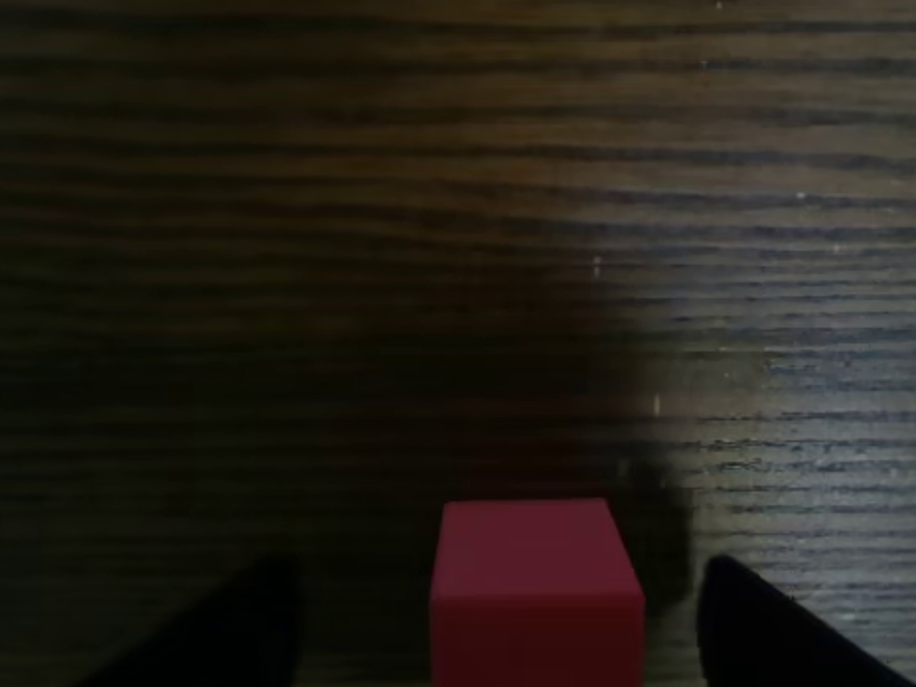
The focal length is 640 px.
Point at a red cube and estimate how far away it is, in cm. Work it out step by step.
Pixel: (535, 603)
Endpoints: (431, 605), (642, 605)
Size in the image = 642 - 431 = 211 px
Real size ≈ 2.4 cm
Distance = focal length * real size / size in the image = 640 * 2.4 / 211 = 7.3 cm
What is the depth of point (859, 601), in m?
0.104
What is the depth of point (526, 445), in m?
0.100
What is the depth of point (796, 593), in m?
0.104
